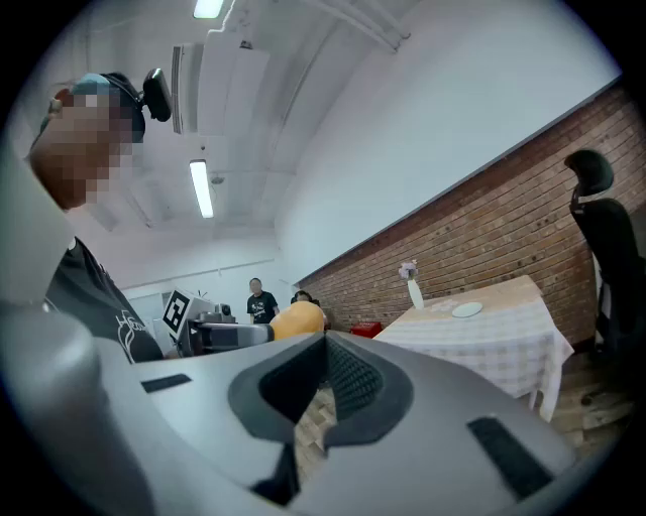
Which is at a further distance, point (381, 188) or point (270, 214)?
point (270, 214)

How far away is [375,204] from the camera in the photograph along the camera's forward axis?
133.0cm

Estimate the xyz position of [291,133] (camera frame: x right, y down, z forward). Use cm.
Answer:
(-47.9, -178.7, 181.4)

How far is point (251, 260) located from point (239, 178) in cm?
183.6

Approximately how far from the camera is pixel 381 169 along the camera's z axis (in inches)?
47.46

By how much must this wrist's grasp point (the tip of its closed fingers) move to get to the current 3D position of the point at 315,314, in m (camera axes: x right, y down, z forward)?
(-0.004, 0.017, 0.071)

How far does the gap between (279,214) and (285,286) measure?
177.4 centimetres

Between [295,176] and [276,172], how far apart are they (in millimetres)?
352

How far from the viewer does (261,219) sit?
145.60 inches

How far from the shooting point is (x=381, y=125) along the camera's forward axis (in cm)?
107.9

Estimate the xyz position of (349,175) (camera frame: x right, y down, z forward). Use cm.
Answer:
(27.2, -88.4, 152.2)

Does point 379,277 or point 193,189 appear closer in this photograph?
point 379,277

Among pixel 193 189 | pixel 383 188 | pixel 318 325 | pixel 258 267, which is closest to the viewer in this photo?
pixel 318 325

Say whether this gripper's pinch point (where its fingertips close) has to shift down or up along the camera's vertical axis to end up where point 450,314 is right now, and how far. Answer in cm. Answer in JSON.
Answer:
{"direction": "down", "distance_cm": 24.9}

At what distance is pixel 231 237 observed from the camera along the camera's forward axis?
3336 millimetres

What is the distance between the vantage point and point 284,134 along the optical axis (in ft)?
5.905

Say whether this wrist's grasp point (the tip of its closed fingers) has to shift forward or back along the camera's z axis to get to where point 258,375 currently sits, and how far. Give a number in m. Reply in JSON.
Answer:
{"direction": "back", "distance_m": 0.058}

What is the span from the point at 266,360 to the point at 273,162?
283.7 cm

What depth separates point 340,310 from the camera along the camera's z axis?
231.0cm

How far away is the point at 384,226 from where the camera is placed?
1307mm

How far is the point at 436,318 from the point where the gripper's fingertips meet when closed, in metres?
0.884

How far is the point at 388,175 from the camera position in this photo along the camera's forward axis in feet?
3.823

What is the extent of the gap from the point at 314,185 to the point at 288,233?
137.2 centimetres

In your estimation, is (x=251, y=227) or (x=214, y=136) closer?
(x=214, y=136)

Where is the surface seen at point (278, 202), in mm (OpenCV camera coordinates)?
(-1051, -1256, 3258)

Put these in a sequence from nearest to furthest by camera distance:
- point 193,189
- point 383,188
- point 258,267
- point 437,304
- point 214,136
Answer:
point 437,304, point 383,188, point 214,136, point 193,189, point 258,267

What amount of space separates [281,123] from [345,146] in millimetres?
1018
